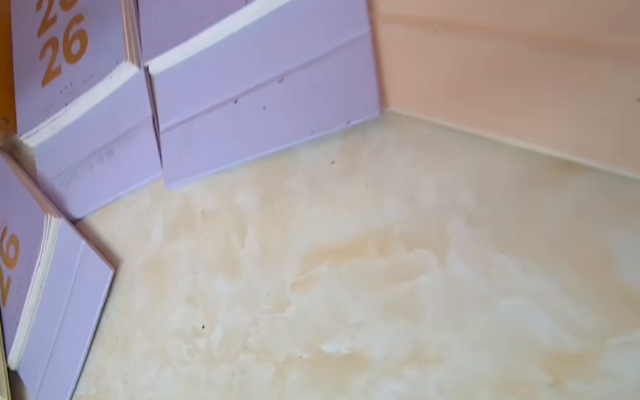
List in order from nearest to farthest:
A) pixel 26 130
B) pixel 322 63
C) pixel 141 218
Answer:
1. pixel 322 63
2. pixel 141 218
3. pixel 26 130

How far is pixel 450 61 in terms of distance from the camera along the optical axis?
209mm

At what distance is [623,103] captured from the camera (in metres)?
0.182

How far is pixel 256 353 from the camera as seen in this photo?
235mm

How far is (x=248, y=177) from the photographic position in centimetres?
25.1

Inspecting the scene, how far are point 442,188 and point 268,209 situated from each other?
91mm

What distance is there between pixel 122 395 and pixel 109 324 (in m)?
0.049

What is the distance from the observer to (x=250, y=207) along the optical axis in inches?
9.77

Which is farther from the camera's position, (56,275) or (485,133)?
(56,275)

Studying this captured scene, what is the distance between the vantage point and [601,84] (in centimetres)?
18.5

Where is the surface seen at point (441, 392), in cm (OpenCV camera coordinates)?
(5.1, 7.9, 19.4)

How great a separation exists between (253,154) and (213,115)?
0.131ft

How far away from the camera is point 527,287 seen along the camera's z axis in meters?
0.186

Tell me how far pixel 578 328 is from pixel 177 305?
0.682 ft

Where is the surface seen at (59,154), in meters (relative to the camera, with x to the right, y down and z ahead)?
(-0.219, -0.037, 0.333)

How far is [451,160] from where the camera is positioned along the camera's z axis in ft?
0.670

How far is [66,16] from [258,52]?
195 millimetres

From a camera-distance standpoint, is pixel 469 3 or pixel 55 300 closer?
pixel 469 3

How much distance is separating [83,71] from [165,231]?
141 millimetres

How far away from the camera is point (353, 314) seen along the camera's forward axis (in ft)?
0.703

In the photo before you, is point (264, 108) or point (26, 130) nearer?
point (264, 108)

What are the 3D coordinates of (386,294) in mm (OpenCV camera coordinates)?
(30, 42, 209)

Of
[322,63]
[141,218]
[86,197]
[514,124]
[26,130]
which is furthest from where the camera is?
[26,130]
